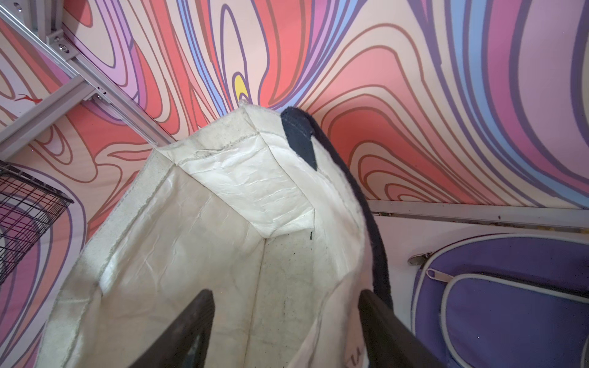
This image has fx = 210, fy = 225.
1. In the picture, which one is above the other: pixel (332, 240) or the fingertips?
pixel (332, 240)
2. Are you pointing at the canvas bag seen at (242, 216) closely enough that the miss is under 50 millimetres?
no
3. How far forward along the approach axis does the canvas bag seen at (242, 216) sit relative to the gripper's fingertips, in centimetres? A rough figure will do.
20 centimetres
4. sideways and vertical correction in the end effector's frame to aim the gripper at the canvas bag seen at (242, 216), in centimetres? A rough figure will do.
7 centimetres left, 10 centimetres down
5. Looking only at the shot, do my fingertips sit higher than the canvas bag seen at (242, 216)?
no
